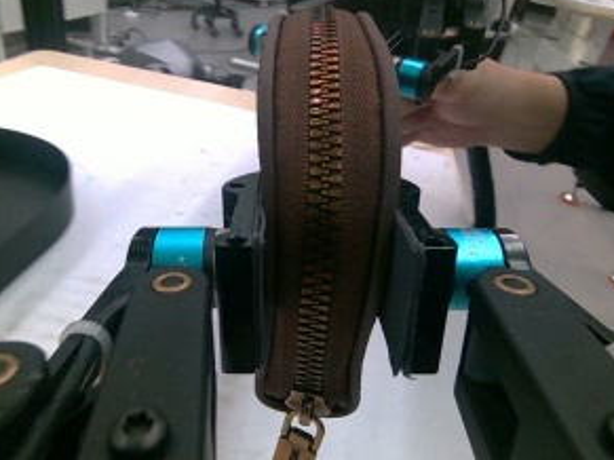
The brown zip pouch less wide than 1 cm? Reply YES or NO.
NO
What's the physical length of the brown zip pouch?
approximately 8.5 cm
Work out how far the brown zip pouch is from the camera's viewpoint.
approximately 8.3 cm
